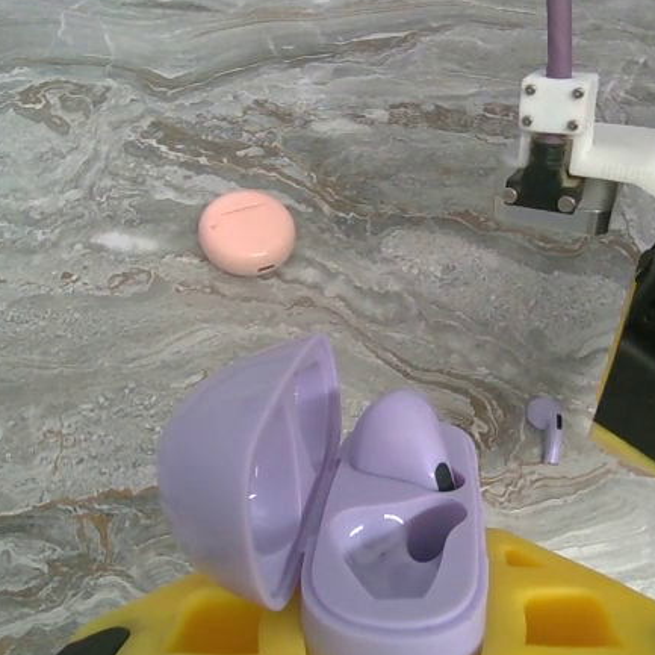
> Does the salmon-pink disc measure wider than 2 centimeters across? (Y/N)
Y
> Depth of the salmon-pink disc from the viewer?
30.1 centimeters.
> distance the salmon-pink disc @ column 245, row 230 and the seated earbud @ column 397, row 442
Roughly 24.4 centimeters in a straight line.
